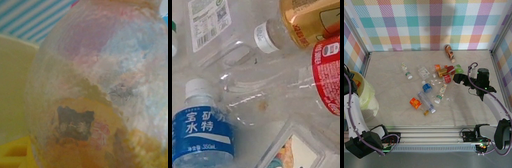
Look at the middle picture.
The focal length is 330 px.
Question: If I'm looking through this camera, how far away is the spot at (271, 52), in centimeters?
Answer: 32.9 centimeters

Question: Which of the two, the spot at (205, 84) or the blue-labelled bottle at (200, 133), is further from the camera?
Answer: the spot at (205, 84)

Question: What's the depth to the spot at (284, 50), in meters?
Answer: 0.322 meters

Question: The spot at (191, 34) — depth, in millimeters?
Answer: 384 millimeters

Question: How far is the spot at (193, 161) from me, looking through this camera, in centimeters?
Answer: 31.5 centimeters

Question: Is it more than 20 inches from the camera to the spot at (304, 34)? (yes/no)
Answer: no

